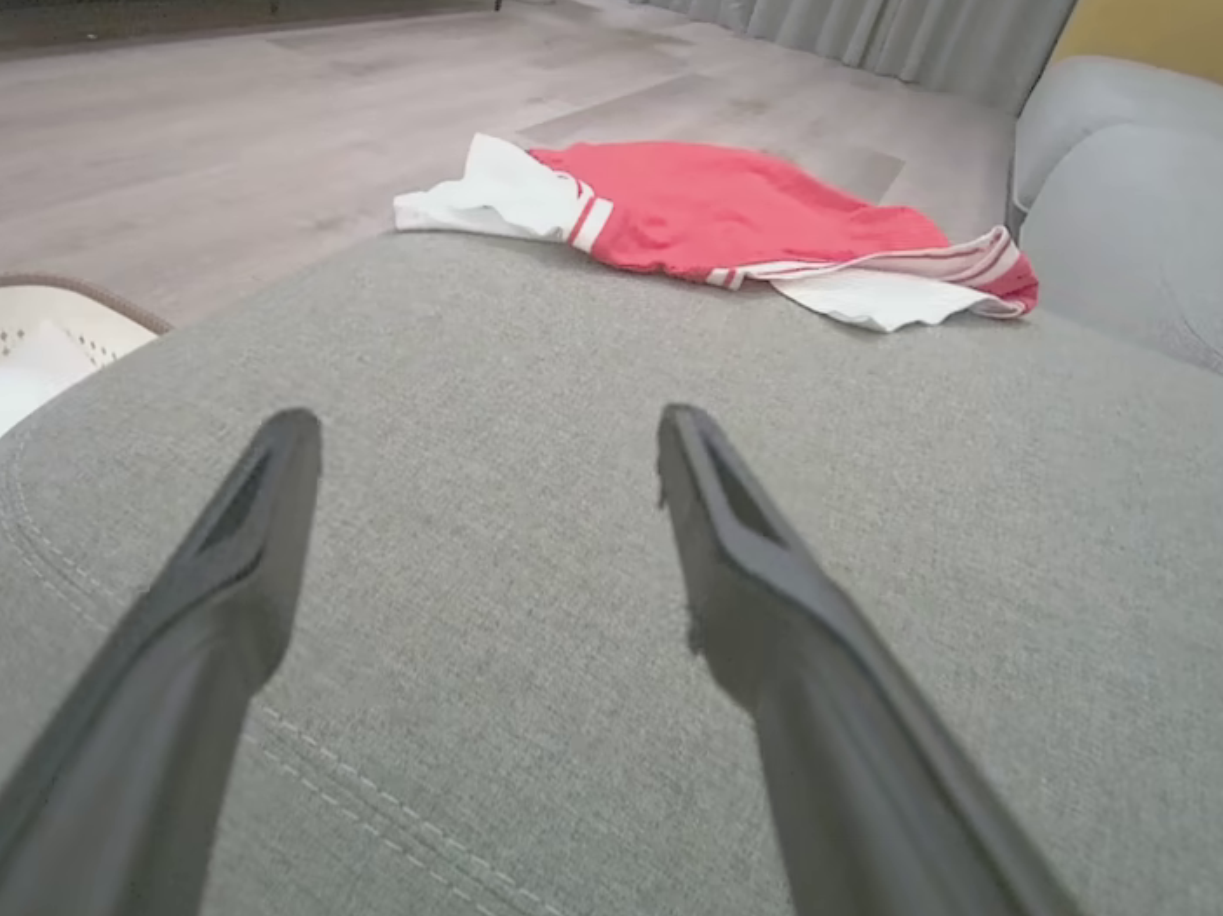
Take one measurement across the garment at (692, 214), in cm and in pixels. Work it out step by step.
Real span ≈ 32.7 cm
Edge pixels: (466, 166), (1036, 287)
Span in pixels = √((1036 - 466)² + (287 - 166)²) = 583 px
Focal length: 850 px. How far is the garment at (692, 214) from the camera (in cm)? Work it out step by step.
Distance = focal length · real span / span in pixels = 850 · 32.7 / 583 = 47.7 cm
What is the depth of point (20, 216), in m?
1.16
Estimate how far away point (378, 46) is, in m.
2.31
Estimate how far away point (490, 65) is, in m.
2.34
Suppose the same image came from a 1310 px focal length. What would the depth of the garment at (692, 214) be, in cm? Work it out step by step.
Distance = focal length · real span / span in pixels = 1310 · 32.7 / 583 = 73.5 cm
